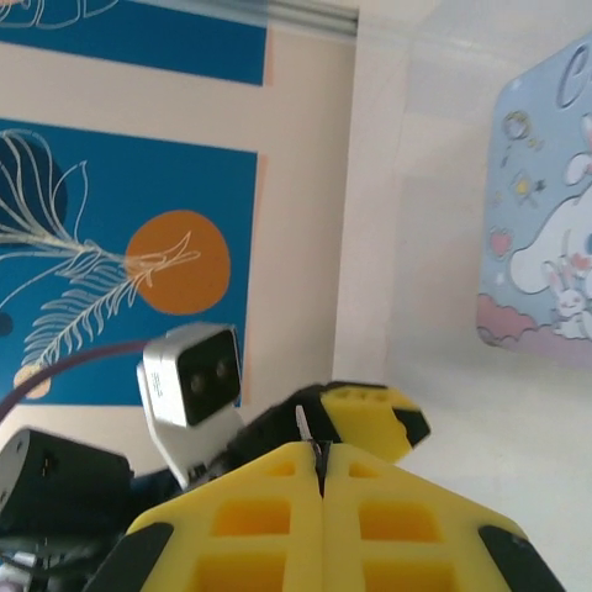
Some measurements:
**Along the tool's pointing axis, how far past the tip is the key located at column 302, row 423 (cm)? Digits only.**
15.2

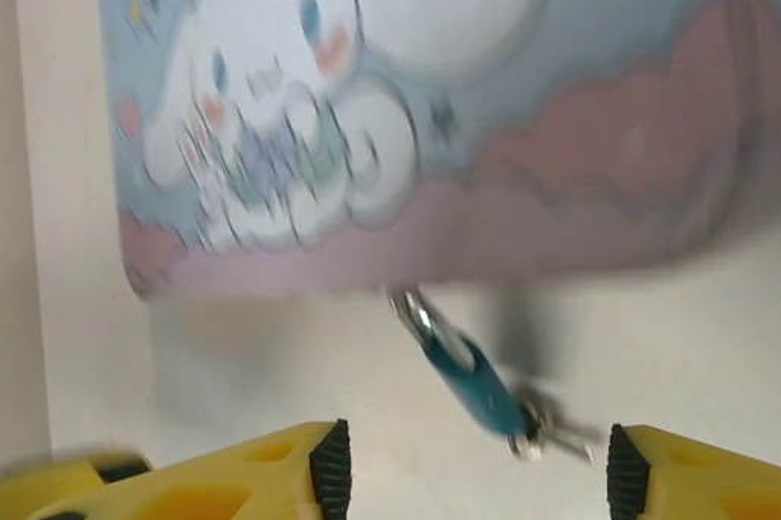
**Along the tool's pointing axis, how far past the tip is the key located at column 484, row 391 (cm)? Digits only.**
4.7

